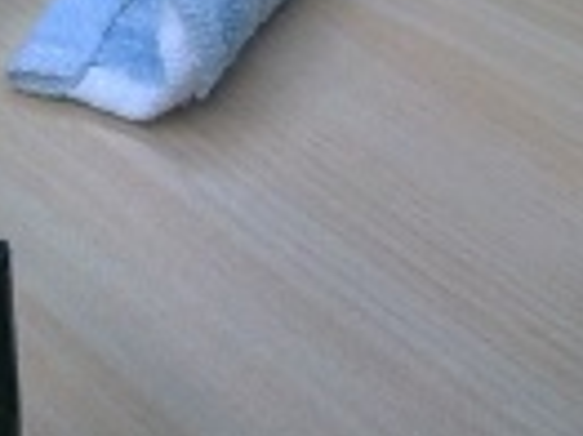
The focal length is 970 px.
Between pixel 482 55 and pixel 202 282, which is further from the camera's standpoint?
pixel 482 55

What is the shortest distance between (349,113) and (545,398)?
0.059 m

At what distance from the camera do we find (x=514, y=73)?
6.84 inches

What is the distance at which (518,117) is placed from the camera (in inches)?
6.62

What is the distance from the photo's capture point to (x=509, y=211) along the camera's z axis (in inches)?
6.18

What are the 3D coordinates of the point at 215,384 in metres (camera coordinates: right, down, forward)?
(-0.011, 0.024, 0.140)

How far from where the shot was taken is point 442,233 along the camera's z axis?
15.5 centimetres

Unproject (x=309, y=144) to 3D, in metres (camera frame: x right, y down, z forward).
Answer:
(0.003, -0.012, 0.165)

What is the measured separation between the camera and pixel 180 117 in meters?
0.168

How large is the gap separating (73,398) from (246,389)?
0.98 inches

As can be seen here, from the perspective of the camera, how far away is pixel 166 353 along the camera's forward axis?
0.143 meters

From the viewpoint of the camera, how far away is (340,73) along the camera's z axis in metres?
0.174

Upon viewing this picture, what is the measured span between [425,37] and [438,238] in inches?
1.73

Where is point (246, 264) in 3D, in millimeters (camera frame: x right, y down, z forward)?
(-7, 7, 151)

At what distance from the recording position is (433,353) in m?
0.143

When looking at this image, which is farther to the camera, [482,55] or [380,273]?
[482,55]

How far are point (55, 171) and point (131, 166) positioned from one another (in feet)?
0.041

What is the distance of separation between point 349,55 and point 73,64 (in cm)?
4.9

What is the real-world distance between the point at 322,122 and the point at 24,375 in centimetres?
6.5

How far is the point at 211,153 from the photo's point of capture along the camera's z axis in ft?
0.537
